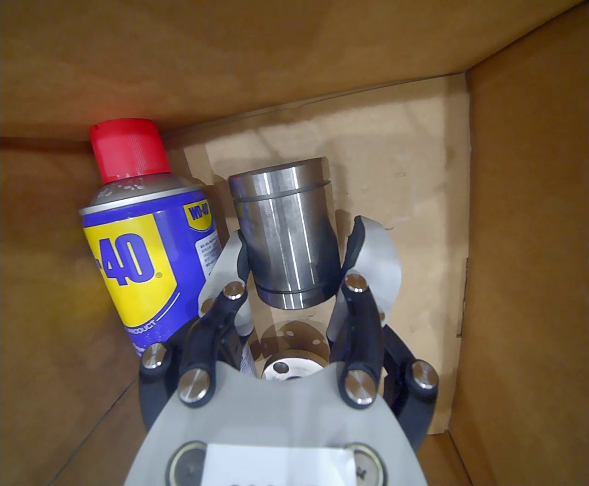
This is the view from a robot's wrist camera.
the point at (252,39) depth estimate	6 centimetres
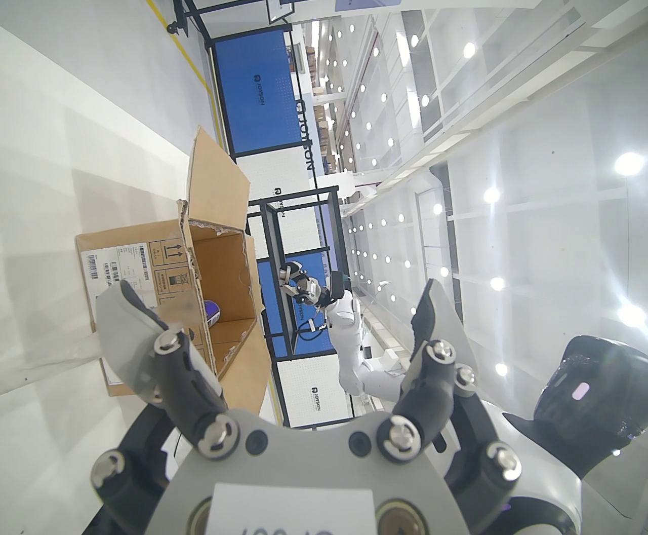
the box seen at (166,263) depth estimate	31 centimetres
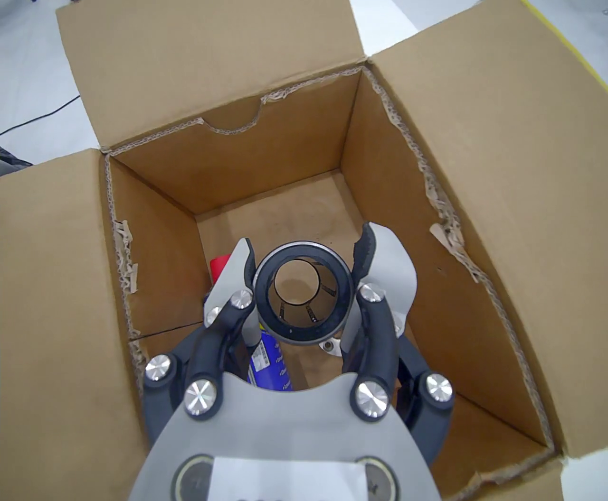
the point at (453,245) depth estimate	15 centimetres
